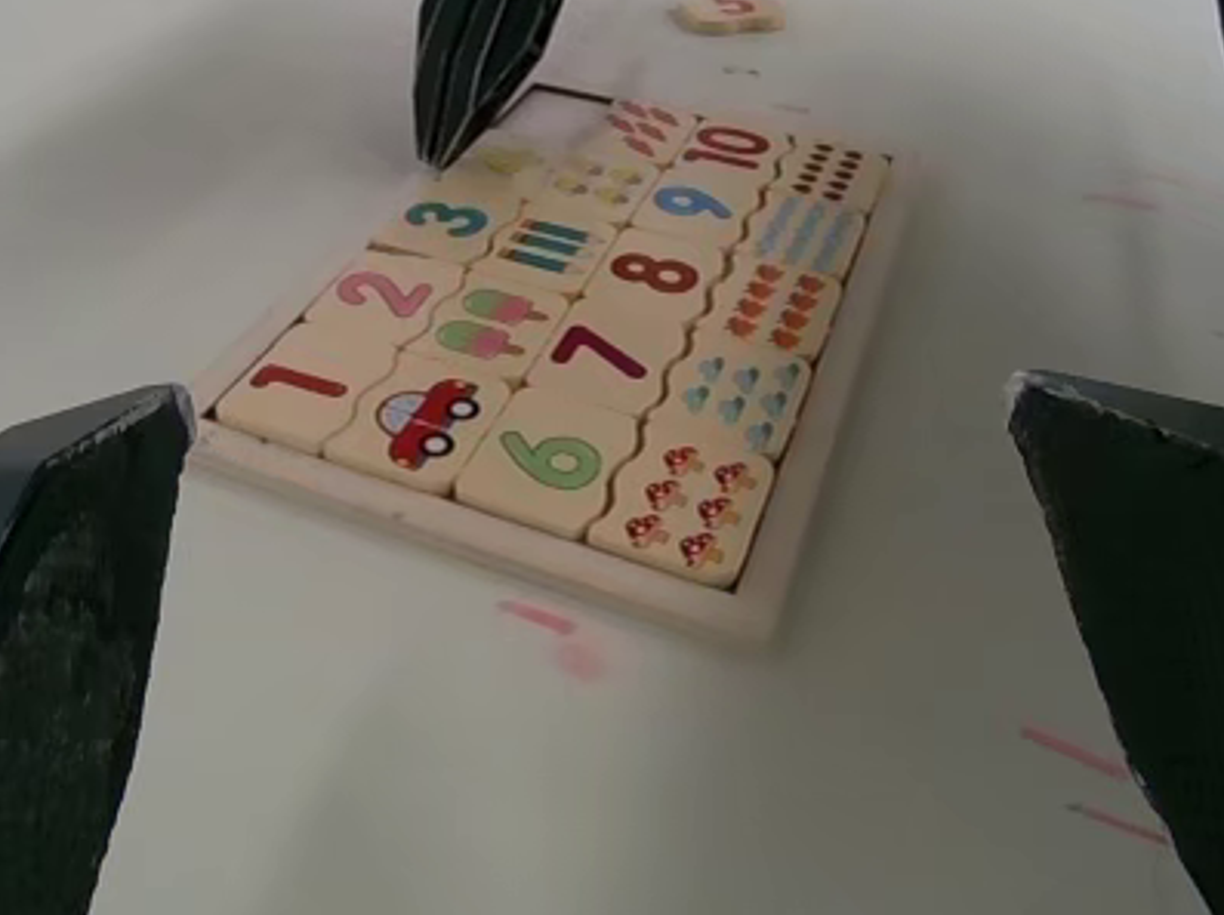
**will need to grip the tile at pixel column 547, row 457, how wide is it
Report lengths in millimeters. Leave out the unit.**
26

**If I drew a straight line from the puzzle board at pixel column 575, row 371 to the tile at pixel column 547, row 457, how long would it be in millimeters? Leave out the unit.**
29

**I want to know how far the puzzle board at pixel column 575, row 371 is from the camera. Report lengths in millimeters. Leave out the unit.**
264

